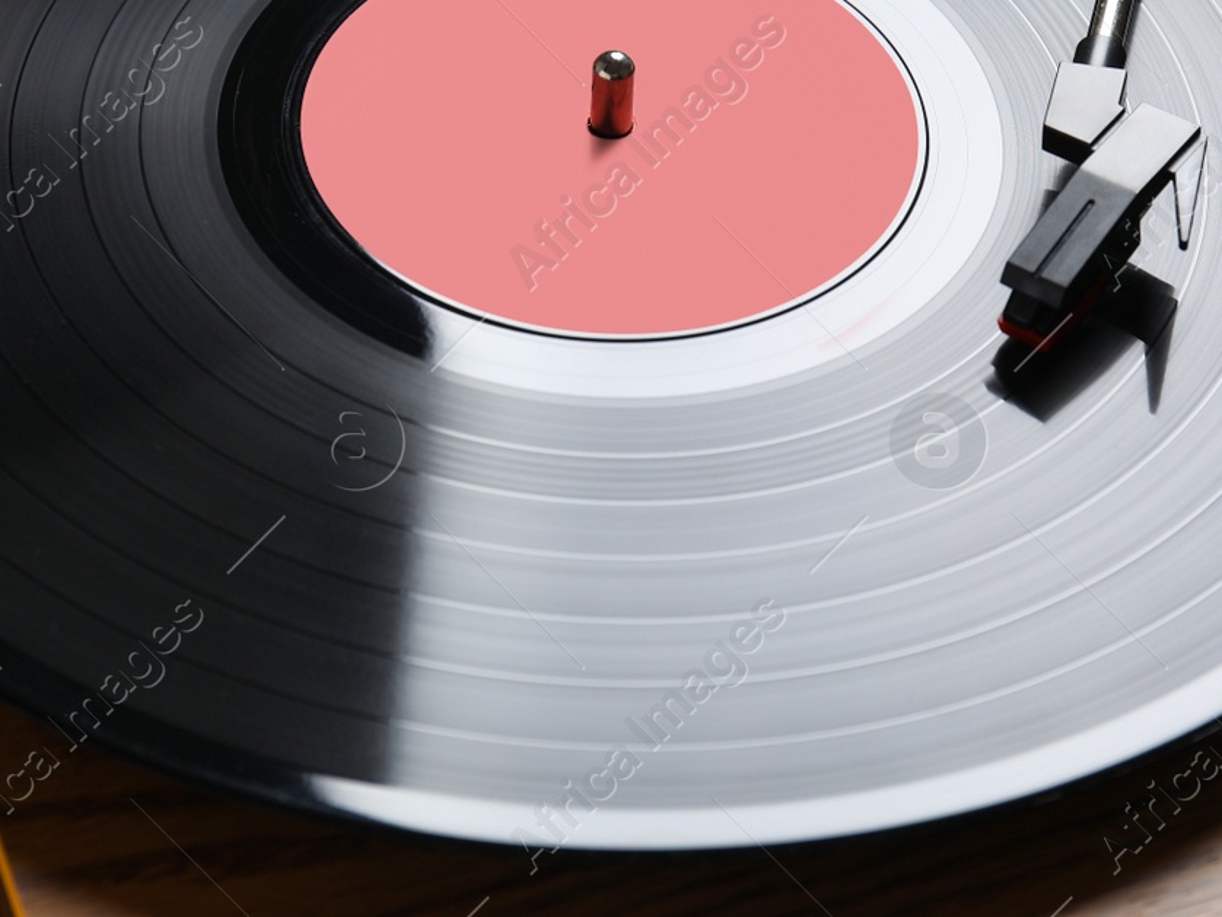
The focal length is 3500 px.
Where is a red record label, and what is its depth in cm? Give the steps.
Pixel: (632, 207)
Edge pixels: (301, 118), (922, 150)
Size in the image = √((922 − 301)² + (150 − 118)²) = 622 px
True size ≈ 10.3 cm
Depth = focal length × true size ÷ size in the image = 3500 × 10.3 ÷ 622 = 58.0 cm
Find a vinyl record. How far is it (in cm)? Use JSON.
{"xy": [756, 340], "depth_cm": 54.1}
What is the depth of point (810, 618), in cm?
49.7
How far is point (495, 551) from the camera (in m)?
0.505
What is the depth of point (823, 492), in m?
0.513
